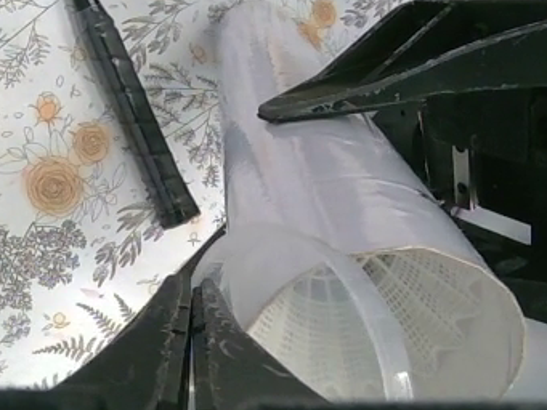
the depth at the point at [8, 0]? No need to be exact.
About 41 cm.

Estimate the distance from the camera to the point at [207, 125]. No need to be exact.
Estimated at 49 cm.

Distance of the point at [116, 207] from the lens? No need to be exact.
About 44 cm.

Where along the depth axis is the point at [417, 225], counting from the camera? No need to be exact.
That's 16 cm.

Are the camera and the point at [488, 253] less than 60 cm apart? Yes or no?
yes

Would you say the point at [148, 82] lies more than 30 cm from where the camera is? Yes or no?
yes

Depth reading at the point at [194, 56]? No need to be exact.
It's about 49 cm away.

